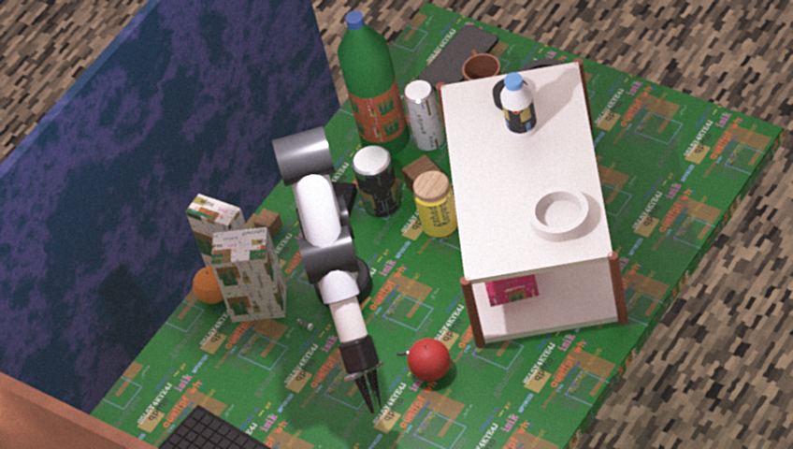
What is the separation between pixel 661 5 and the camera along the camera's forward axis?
5.474 m

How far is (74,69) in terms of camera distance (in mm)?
5662

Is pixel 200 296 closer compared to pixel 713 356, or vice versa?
pixel 200 296

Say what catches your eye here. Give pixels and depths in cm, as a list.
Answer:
- bottle [518,108]: 393.7 cm
- box [249,274]: 397.3 cm

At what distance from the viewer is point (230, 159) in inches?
184.18

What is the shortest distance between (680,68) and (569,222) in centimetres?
155.4

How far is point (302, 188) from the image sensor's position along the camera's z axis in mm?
3684

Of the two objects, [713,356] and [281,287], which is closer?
[281,287]

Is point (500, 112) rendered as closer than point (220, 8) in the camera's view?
Yes

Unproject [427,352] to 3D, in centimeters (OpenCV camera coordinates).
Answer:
(5.1, 20.6, 388.4)

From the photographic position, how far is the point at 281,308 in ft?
13.263

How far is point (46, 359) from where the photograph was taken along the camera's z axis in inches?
172.58

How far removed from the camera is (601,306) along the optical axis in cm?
394.7

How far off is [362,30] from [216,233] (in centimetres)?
42.3

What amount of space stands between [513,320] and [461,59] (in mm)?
614

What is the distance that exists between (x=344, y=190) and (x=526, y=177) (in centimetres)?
39.2

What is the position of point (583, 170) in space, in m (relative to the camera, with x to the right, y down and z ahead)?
(0.305, -0.088, 3.930)

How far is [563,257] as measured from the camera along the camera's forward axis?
150.48 inches
